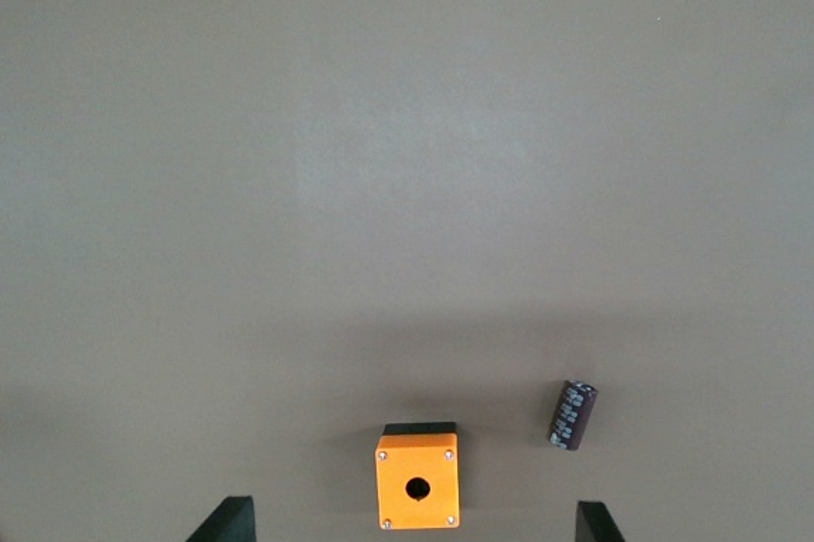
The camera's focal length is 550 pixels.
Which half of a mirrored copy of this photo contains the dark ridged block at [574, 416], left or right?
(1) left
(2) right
1
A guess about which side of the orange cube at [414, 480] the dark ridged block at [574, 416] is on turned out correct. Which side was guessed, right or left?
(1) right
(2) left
1
